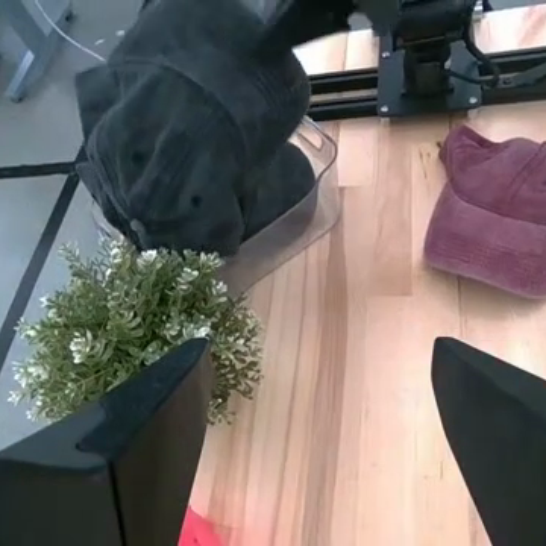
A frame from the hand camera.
- EE-frame delta to the cloth at x=193, y=105: left: 3 inches, up: 2 inches, forward: 13 inches
- fingertips → the brim at x=510, y=252: 17 inches
